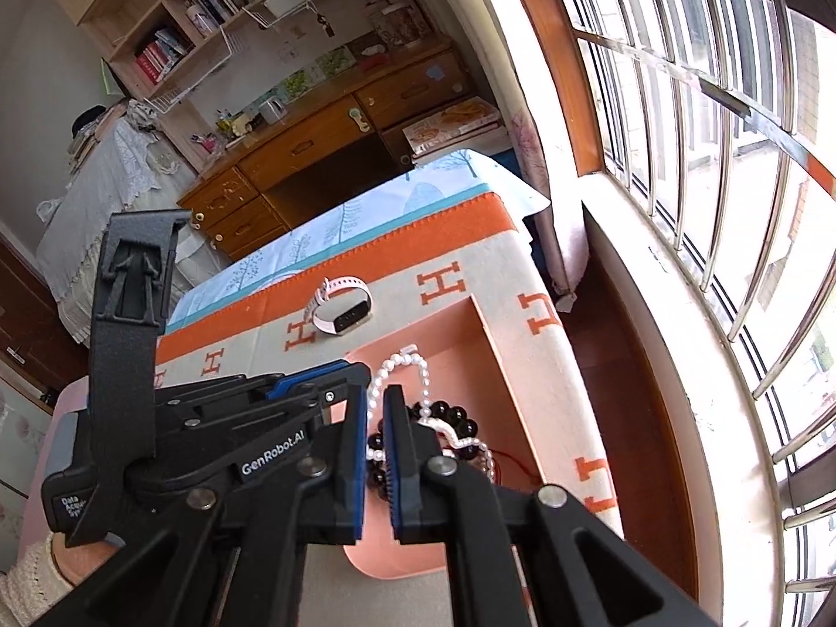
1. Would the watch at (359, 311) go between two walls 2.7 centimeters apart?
No
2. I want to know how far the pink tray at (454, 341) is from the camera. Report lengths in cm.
29 centimeters
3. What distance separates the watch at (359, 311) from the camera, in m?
0.38 meters
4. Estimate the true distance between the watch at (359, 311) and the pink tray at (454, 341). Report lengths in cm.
12 centimeters
